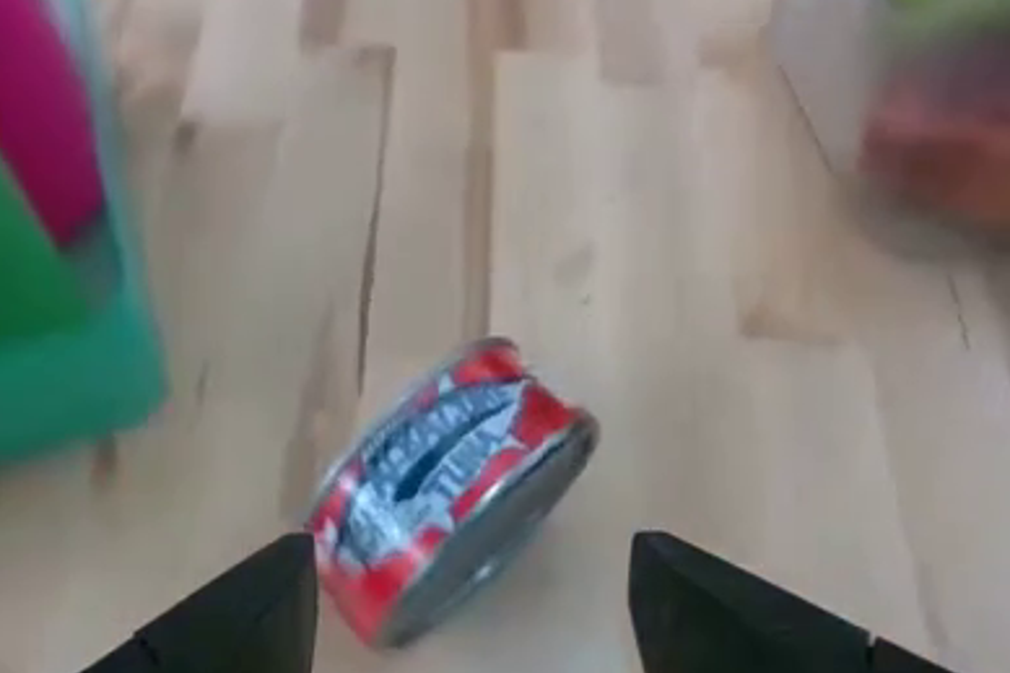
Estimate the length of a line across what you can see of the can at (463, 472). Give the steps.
Physical size: about 7.2 cm
Edge pixels: (335, 601), (546, 390)
Size in the image = sqrt((546 - 335)^2 + (601 - 390)^2) = 298 px
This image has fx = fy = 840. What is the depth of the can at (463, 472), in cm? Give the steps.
Depth = focal length * physical size / size in the image = 840 * 7.2 / 298 = 20.3 cm
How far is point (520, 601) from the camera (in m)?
0.26
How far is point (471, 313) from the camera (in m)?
0.31
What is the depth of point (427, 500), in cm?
18.9
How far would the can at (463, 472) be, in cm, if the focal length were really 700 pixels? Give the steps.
Depth = focal length * physical size / size in the image = 700 * 7.2 / 298 = 16.9 cm
